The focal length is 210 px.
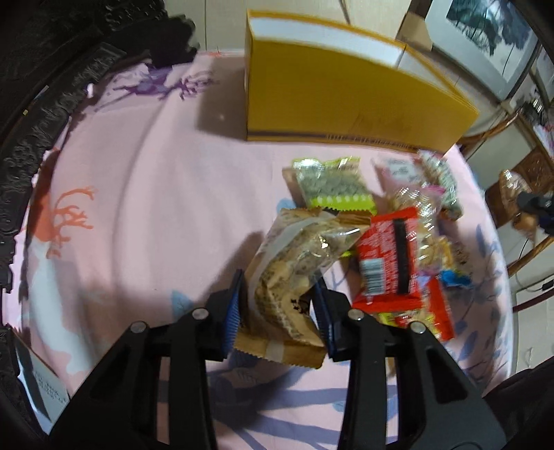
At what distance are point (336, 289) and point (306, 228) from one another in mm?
96

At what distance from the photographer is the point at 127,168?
193 mm

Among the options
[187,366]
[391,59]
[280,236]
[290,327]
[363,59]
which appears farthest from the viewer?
[391,59]

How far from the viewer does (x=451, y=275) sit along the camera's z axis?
0.157m

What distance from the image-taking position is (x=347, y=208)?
0.182 meters

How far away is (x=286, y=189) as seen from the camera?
0.205m

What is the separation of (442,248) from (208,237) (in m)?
0.236

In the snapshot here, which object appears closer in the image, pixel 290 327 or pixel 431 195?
pixel 290 327

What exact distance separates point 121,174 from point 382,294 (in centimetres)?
28.4

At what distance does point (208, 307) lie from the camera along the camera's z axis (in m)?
0.081

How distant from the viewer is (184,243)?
16.9 centimetres

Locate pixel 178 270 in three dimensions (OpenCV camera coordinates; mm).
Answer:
(-80, 41, 158)

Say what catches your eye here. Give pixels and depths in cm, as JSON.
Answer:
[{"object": "pink tablecloth", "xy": [138, 194], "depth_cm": 18.0}]

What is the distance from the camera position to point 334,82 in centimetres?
16.0

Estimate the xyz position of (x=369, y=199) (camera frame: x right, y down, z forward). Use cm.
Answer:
(9.1, -2.0, 19.5)

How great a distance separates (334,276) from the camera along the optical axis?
172mm

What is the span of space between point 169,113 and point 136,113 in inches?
2.56

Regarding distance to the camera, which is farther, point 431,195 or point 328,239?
point 431,195
